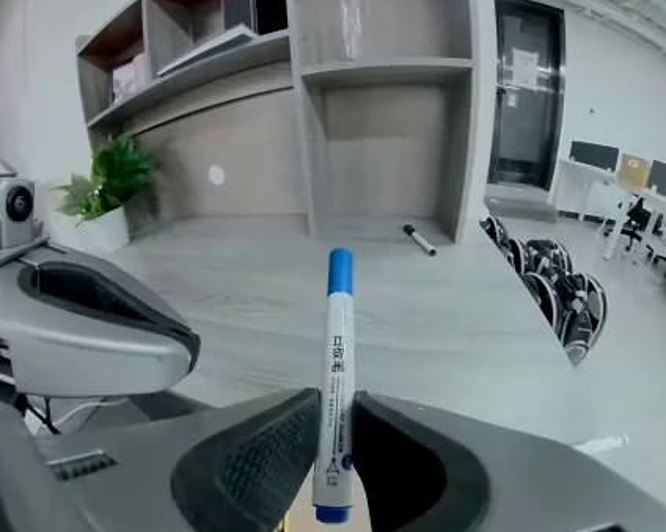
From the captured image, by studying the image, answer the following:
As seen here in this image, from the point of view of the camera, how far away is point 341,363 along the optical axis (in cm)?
11.6

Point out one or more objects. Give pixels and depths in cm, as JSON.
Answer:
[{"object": "blue marker", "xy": [336, 339], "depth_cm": 12.2}]

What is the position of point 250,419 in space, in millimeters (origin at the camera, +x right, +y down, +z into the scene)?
(-28, 51, 68)

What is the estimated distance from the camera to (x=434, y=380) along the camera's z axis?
0.554ft

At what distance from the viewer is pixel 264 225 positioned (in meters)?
0.506

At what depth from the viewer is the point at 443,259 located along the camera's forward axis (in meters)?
0.328

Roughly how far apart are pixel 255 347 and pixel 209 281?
0.534 feet

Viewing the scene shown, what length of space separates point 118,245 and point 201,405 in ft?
1.886

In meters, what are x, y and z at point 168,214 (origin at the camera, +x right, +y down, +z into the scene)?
(-0.520, -0.166, 0.661)

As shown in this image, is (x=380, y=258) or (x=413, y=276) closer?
(x=413, y=276)

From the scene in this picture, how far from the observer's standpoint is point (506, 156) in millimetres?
2347

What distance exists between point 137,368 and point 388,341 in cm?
19.0

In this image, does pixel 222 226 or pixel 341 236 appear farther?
pixel 222 226

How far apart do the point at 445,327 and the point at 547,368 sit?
0.341ft

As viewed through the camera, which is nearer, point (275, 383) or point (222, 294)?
point (275, 383)

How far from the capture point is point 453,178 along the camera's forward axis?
37.6cm

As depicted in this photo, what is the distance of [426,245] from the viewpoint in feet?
1.153

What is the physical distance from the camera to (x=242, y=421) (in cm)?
6.6
